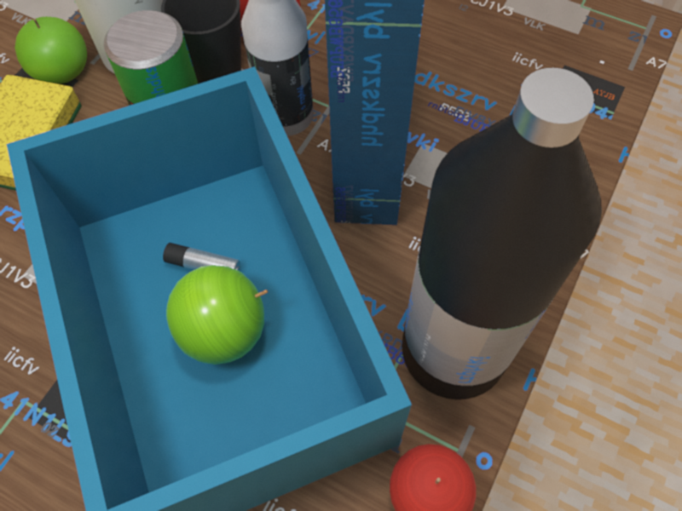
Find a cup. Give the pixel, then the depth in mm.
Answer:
(212, 44), 623 mm

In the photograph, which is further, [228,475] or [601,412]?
[601,412]

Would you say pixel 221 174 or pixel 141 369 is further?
pixel 221 174

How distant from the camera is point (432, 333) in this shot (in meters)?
0.44

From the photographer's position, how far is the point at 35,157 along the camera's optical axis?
1.691 ft

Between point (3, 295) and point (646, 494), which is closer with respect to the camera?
point (3, 295)

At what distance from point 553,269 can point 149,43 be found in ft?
1.28

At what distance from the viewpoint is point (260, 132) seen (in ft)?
1.85

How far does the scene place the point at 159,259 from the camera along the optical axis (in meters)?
0.59

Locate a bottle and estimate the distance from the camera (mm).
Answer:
[500, 238], 319 mm

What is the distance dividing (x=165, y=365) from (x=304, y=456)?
0.18m

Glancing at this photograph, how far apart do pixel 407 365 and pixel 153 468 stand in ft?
0.70

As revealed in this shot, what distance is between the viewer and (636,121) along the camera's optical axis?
0.66m

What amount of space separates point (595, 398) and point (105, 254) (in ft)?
3.13

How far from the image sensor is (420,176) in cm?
63.3

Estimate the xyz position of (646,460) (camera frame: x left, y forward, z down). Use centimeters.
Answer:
(-53.4, 116.5, 35.8)

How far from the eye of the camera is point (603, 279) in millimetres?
1327

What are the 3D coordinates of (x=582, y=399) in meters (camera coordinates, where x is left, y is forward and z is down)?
(-0.441, 1.217, 0.262)

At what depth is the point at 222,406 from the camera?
1.741ft
